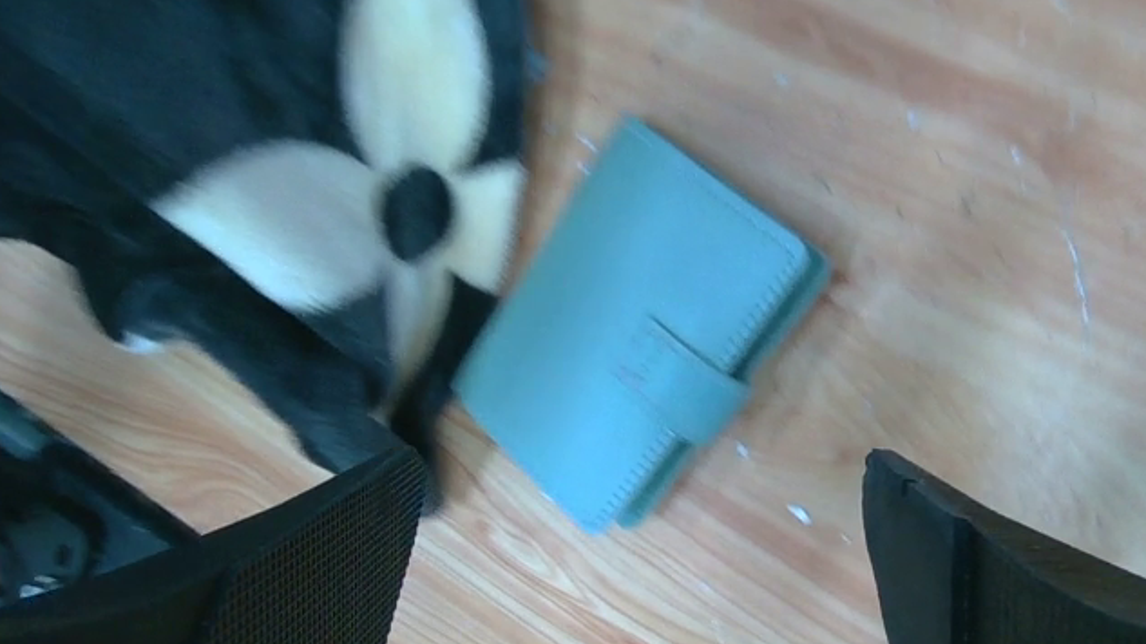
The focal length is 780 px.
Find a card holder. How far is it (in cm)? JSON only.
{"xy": [670, 284], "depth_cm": 21.6}
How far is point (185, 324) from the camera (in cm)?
21.0
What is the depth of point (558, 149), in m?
0.251
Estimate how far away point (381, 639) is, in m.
0.129
